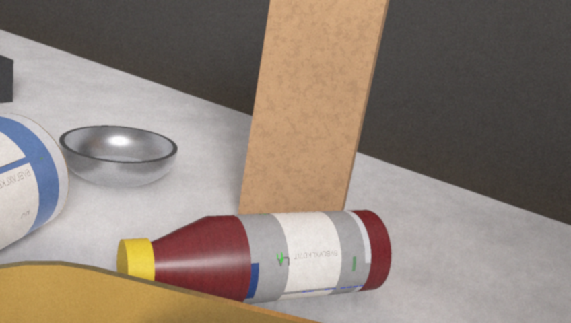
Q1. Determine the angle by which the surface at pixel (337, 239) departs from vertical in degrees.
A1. About 48 deg.

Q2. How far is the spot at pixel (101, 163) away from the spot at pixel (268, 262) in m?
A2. About 0.179 m.

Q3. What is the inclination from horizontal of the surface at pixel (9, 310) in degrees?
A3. About 90 deg.

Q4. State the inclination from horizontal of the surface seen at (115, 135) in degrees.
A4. About 79 deg.

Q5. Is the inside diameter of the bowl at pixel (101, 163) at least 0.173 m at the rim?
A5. No.

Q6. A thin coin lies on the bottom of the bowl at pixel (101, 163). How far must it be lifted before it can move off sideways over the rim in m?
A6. About 0.023 m.

